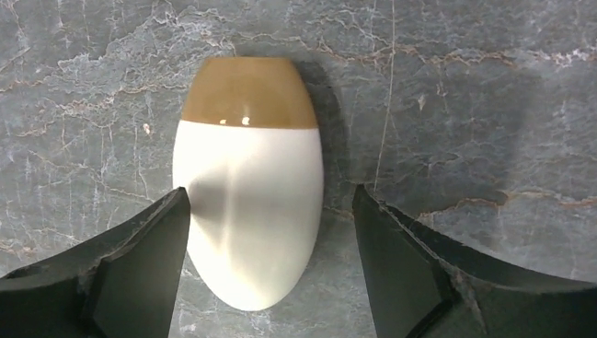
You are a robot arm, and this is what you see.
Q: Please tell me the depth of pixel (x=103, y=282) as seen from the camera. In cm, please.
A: 7.1 cm, roughly.
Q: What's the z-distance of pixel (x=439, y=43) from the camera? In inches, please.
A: 5.5 in.
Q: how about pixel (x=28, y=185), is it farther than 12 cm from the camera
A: yes
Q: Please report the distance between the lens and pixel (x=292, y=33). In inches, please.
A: 6.0 in.
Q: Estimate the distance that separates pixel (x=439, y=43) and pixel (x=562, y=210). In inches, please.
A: approx 2.7 in
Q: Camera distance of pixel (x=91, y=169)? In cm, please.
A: 19.1 cm from the camera.
